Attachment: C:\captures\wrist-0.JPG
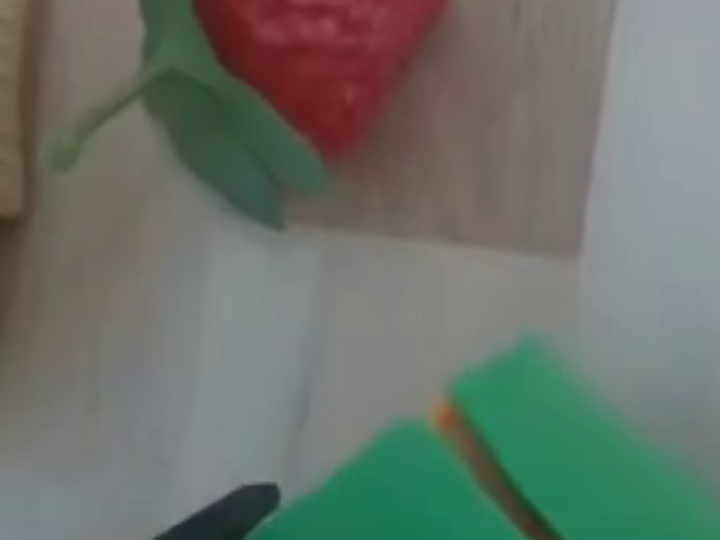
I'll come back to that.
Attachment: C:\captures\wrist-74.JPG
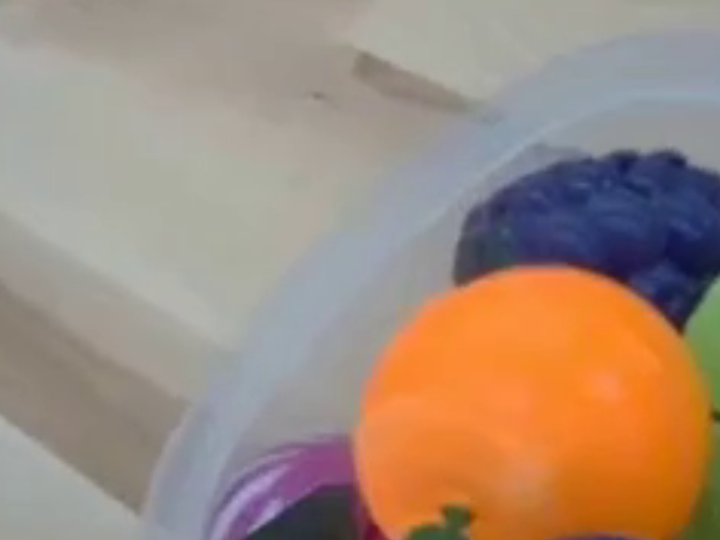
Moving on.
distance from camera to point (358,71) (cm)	27.5
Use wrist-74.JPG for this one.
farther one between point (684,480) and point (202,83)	point (202,83)
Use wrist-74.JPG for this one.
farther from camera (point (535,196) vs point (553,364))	point (535,196)
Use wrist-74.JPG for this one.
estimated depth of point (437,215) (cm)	24.8
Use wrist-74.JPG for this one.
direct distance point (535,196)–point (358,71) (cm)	10.4
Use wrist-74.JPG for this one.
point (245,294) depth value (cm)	25.4
